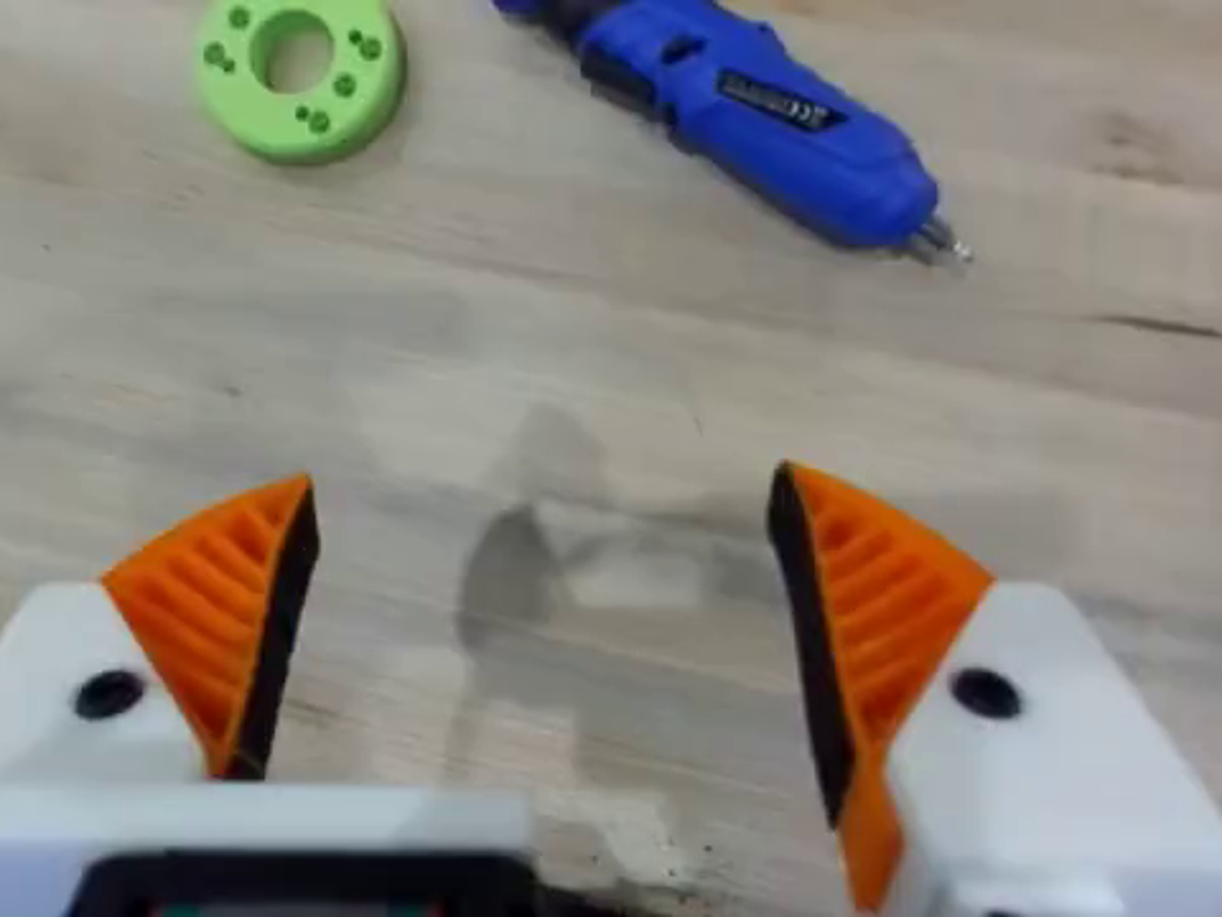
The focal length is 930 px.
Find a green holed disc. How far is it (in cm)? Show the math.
Position in the image: (309, 126)
Edge pixels: (199, 81), (400, 81)
Apparent size = 400 − 199 = 201 px
Physical size ≈ 8.7 cm
Distance from the camera = focal length × physical size ÷ apparent size = 930 × 8.7 ÷ 201 = 40.3 cm
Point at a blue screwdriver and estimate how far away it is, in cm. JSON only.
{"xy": [688, 62], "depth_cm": 36.9}
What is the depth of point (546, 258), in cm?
40.6
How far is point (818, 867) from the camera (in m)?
0.378
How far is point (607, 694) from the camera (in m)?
0.390
